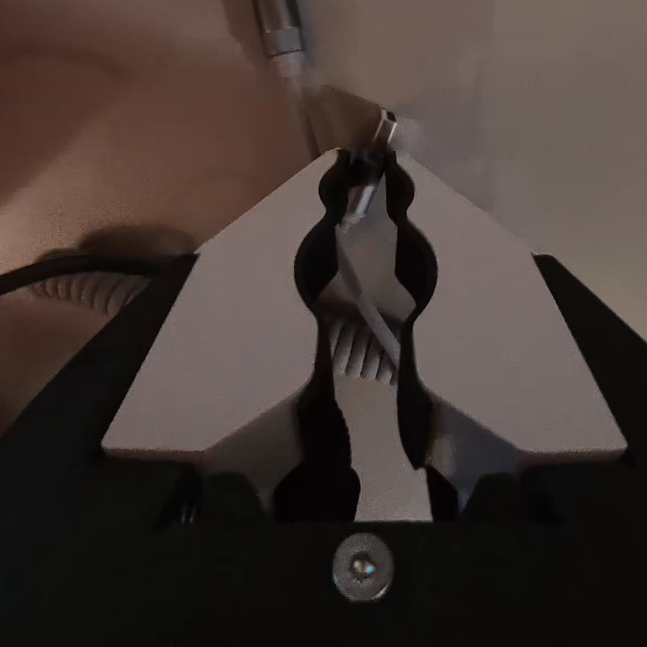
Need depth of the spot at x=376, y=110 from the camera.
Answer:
0.141 m
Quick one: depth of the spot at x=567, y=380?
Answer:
0.074 m
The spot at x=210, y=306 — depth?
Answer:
0.089 m
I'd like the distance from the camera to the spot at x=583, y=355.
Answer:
0.076 m
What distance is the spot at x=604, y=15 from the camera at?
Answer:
0.113 m
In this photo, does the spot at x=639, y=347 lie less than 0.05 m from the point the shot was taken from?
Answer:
no
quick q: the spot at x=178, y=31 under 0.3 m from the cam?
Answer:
yes
